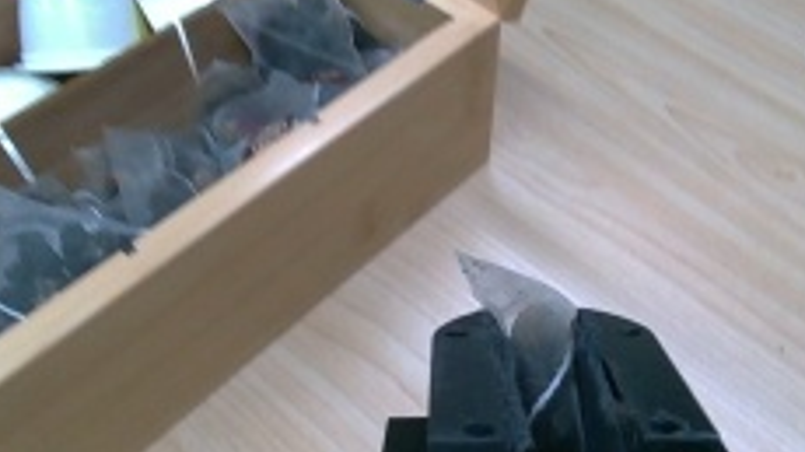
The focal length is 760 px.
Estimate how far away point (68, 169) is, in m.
0.253
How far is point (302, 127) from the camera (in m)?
0.237
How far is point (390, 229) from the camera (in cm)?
30.0
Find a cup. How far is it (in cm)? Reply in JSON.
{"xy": [78, 12], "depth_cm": 26.8}
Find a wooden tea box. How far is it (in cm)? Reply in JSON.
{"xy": [1, 443], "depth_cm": 20.3}
